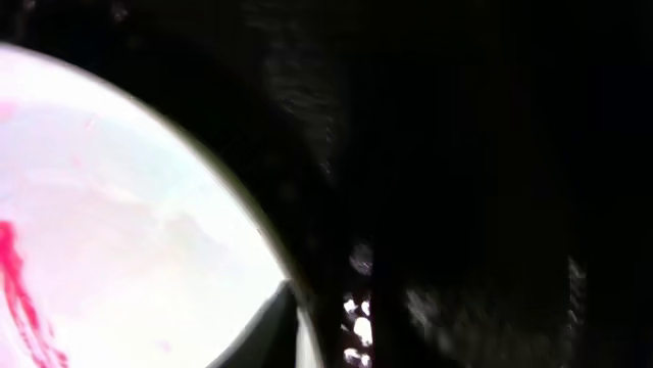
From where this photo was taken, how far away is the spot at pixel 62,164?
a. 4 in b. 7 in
a
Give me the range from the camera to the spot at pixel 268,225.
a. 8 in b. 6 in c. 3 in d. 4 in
d
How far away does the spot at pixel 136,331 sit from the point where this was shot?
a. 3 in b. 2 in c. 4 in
c
